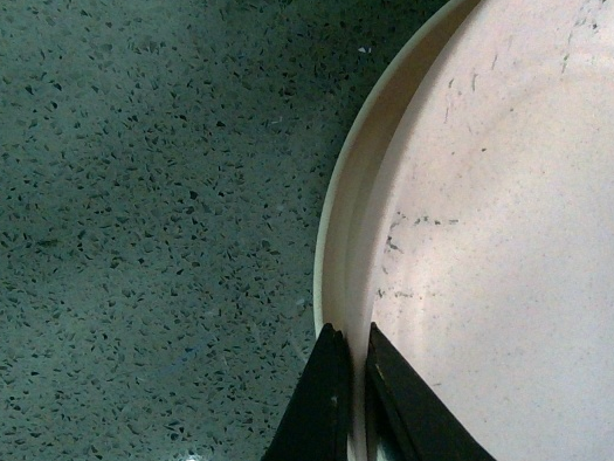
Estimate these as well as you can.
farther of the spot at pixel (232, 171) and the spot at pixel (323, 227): the spot at pixel (232, 171)
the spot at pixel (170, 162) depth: 15.6 cm
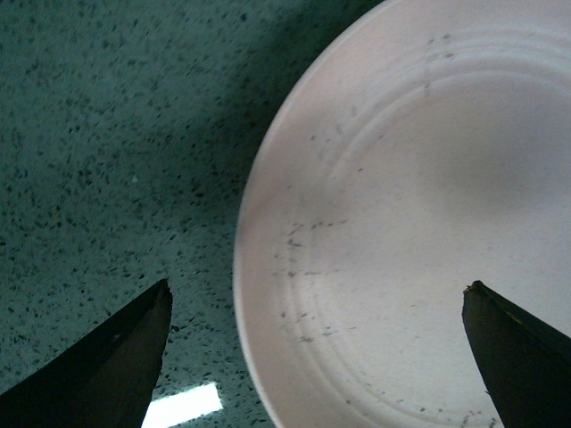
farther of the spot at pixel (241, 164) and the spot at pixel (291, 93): the spot at pixel (241, 164)
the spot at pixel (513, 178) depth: 15.4 cm
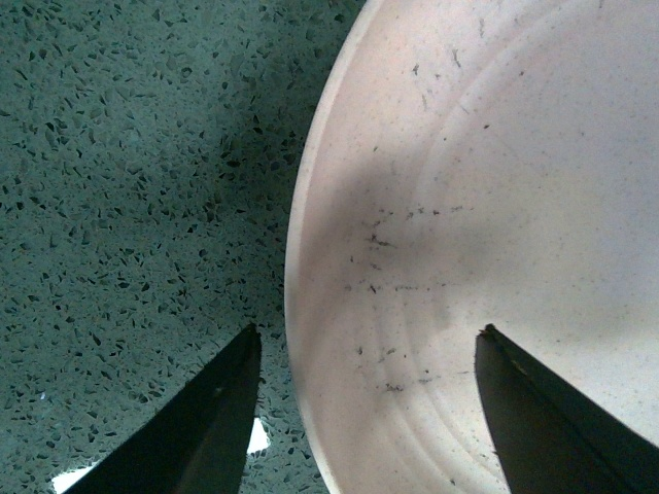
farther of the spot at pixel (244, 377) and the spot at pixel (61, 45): the spot at pixel (61, 45)
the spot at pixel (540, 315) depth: 11.4 cm
